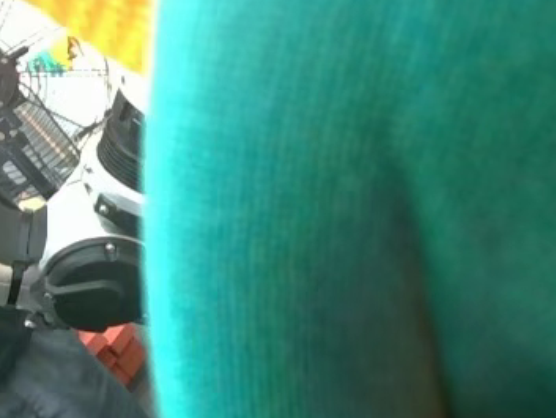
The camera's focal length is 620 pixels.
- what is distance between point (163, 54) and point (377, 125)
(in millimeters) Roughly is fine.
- The distance is about 18 millimeters.
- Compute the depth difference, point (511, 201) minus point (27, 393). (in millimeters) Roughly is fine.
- I'd say -615 millimeters.
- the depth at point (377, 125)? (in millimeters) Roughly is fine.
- The camera is 49 millimeters from point (377, 125).
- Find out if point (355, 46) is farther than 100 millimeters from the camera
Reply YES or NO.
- NO
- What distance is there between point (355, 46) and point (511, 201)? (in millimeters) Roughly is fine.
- Roughly 18 millimeters.
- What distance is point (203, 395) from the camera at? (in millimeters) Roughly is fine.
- 52 millimeters or so.
